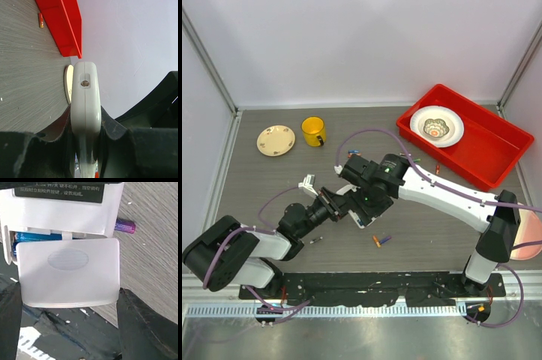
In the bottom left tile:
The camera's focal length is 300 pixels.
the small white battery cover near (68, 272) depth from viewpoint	14 centimetres.
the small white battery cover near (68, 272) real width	5 centimetres.
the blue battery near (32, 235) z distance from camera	14 centimetres.
